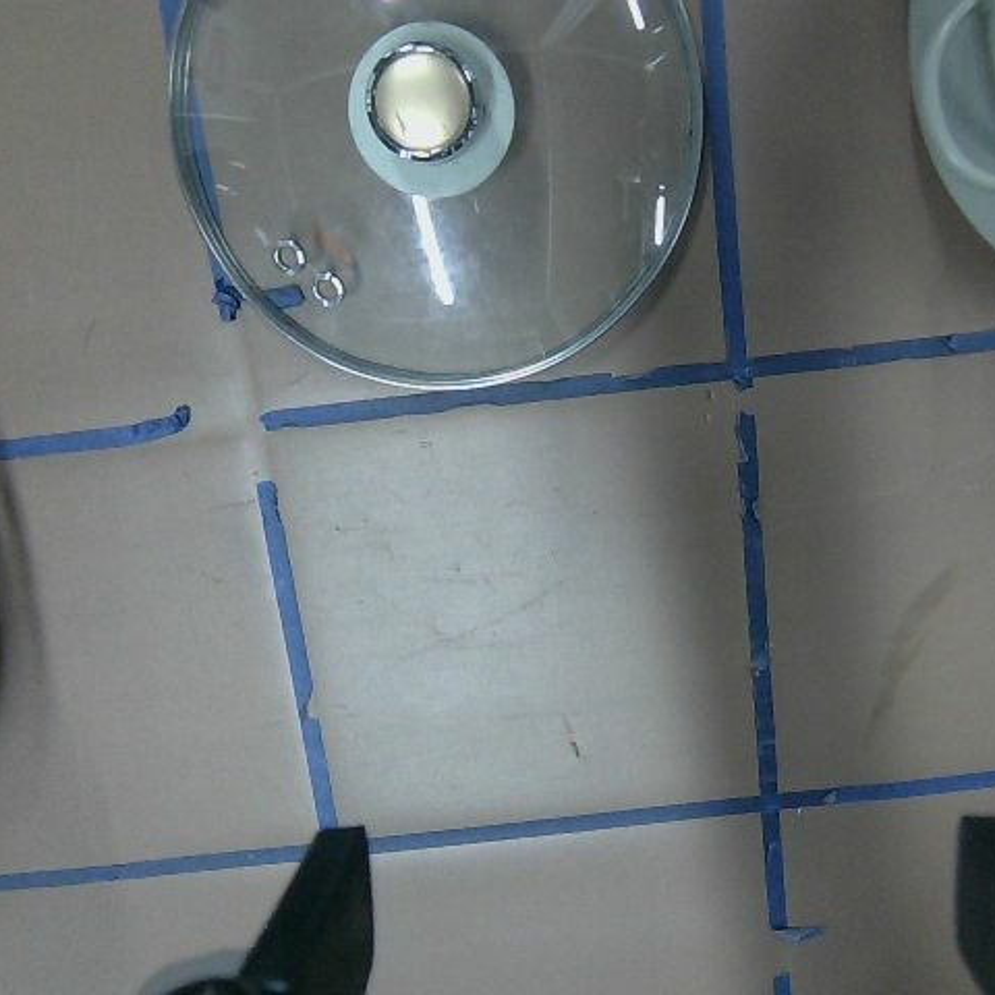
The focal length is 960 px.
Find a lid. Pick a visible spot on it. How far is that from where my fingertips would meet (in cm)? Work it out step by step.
Where the fingertips would meet: at (656, 845), depth ≈ 16.0 cm
Lid: at (455, 177), depth ≈ 40.5 cm
Ahead = object depth - fingertip depth = 40.5 - 16.0 = 24.5 cm
Right of the fingertips ≈ -6.7 cm
Down from the fingertips ≈ -19.3 cm
Straight-line distance = sqrt(ahead^2 + right^2 + down^2) = sqrt(24.5^2 + (-6.7)^2 + (-19.3)^2) = 31.9 cm
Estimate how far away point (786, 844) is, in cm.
53.4
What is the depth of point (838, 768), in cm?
52.3
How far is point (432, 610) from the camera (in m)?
0.497
